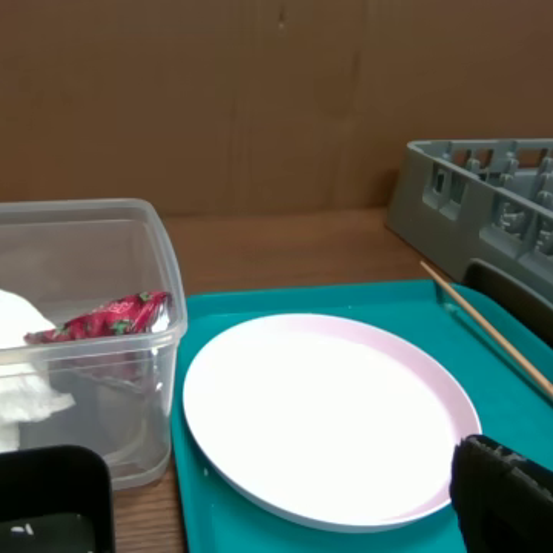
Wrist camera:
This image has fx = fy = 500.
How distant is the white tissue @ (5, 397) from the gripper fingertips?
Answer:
0.177 m
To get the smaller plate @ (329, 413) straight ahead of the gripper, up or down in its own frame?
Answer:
down
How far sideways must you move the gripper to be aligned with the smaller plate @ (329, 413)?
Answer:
0.075 m right
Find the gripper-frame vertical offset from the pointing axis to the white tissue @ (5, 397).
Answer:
0.084 m down
